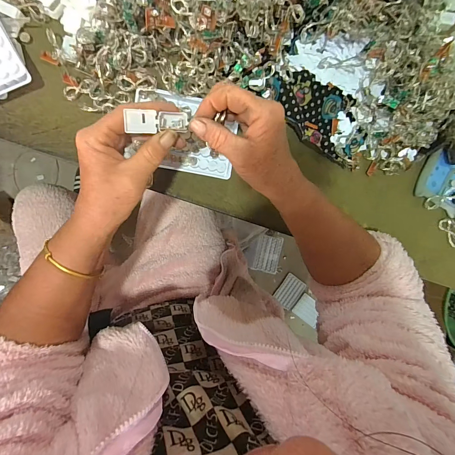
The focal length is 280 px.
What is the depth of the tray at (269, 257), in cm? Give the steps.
Endpoints: (271, 236), (263, 272)
True size ≈ 13.0 cm
Size in pixels = √((271 - 263)² + (272 - 236)²) = 37 px
Depth = focal length · true size / size in pixels = 280 · 13.0 / 37 = 98.4 cm
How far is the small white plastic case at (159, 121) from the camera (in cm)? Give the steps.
Endpoints: (123, 121), (188, 121)
True size ≈ 6.0 cm
Size in pixels = 188 - 123 = 65 px
Depth = focal length · true size / size in pixels = 280 · 6.0 / 65 = 25.8 cm
